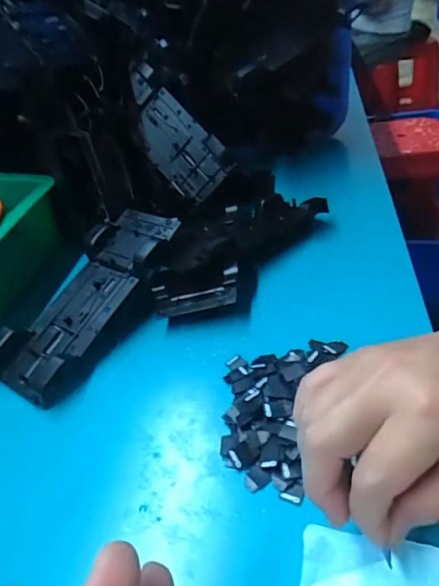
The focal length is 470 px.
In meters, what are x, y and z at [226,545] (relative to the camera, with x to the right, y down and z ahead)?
(0.004, 0.141, 0.267)

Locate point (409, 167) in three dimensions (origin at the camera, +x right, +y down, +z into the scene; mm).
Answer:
(525, -345, 1282)

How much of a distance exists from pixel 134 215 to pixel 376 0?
189.9 cm

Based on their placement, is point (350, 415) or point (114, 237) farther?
point (114, 237)

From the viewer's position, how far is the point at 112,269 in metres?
0.425

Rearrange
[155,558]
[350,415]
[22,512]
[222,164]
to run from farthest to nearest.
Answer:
[222,164] > [22,512] > [155,558] > [350,415]

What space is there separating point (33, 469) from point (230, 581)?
15.6 cm

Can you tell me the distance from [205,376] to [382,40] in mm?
2098

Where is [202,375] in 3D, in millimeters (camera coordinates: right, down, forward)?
(-13, 64, 368)

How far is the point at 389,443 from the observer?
0.648 feet

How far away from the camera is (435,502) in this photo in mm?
210

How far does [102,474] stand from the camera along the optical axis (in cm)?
31.7

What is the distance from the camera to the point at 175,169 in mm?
528

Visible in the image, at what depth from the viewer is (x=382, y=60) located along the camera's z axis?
6.932ft

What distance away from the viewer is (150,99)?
526 millimetres

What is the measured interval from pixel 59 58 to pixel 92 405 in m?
0.316

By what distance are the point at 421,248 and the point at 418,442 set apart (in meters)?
1.075

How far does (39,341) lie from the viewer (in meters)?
0.399

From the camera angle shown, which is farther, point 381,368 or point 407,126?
point 407,126

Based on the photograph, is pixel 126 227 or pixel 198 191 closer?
pixel 126 227

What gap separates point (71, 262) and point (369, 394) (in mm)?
445

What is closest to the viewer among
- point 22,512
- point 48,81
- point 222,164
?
point 22,512

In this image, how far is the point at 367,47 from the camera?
1.944 m
